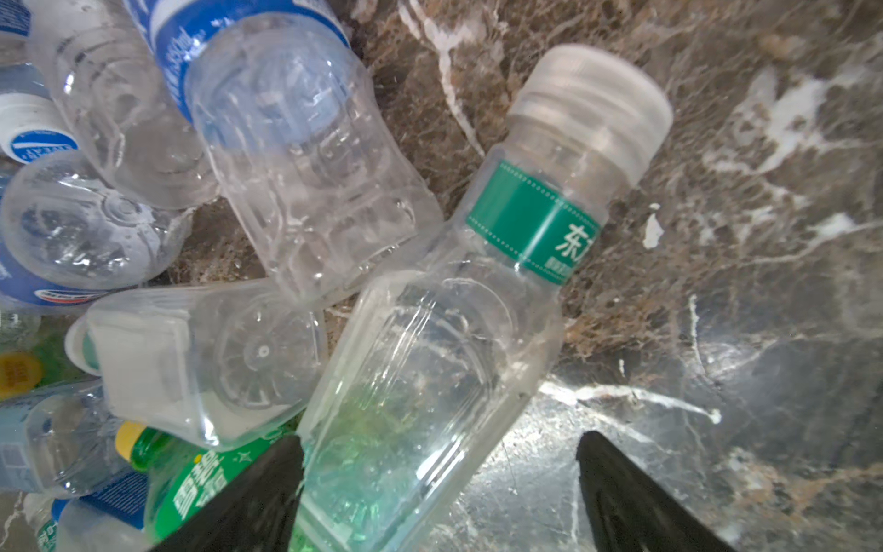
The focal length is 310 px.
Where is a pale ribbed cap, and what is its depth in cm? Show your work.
Location: (587, 93)
Edge pixels: (534, 70), (662, 141)
Size in pixels = sqrt((662 - 534)^2 + (141 - 70)^2) = 146 px
Physical size: about 3.6 cm
Depth = focal length * physical size / size in pixels = 310 * 3.6 / 146 = 7.6 cm
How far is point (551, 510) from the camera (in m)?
0.137
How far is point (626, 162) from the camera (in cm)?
7.6
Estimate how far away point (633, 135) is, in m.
0.074
